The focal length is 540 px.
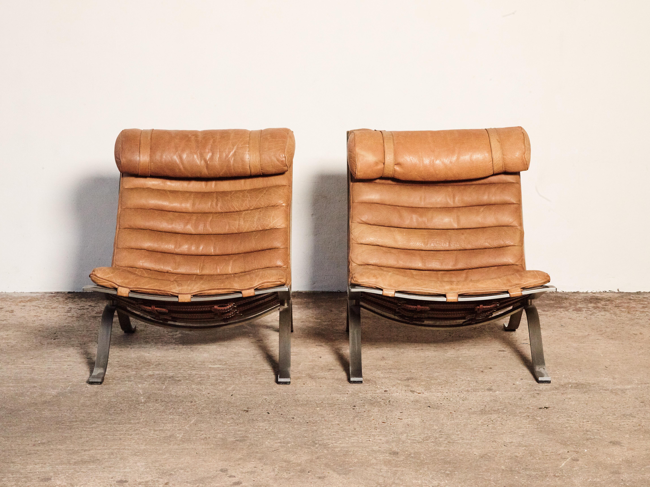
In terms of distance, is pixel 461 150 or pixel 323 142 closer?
pixel 461 150

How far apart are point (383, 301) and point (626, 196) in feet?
6.86

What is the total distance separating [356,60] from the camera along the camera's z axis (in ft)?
10.8

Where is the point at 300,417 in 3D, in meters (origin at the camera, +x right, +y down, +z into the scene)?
(-0.09, 0.66, 2.03)

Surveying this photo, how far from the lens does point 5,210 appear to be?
3412 millimetres

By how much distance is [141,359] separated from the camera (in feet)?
8.24

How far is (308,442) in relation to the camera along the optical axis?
1.88m

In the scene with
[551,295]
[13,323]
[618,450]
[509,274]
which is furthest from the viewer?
[551,295]

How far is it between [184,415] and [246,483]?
0.49 m

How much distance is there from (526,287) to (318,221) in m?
1.61

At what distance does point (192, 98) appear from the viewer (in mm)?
3316

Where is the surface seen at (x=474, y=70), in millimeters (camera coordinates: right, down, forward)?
(909, -1051, 3319)

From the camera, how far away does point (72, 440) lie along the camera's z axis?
6.11 feet

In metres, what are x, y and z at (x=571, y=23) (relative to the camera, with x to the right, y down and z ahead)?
(1.47, -1.32, 3.27)

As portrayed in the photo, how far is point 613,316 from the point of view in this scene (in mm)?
3133

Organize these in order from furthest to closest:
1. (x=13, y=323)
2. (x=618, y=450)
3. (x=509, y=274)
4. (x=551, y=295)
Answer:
1. (x=551, y=295)
2. (x=13, y=323)
3. (x=509, y=274)
4. (x=618, y=450)

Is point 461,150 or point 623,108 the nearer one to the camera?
point 461,150

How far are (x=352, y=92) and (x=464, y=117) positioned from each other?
0.71 meters

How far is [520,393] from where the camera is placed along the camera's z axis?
2.22m

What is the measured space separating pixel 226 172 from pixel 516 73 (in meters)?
1.91

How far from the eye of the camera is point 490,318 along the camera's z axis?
233cm

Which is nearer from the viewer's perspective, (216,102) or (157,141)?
(157,141)

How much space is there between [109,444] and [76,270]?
194 centimetres
